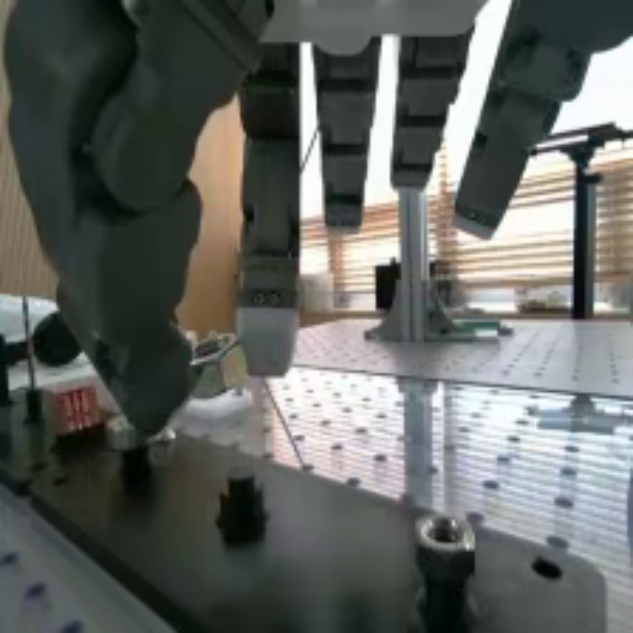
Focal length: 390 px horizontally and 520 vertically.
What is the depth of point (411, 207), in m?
0.517
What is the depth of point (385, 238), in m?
2.922
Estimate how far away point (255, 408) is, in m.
0.270
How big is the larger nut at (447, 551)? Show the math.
True size ~ 1.1 cm
Edge pixels: (419, 551), (473, 551)
Size in pixels = 473 - 419 = 54 px
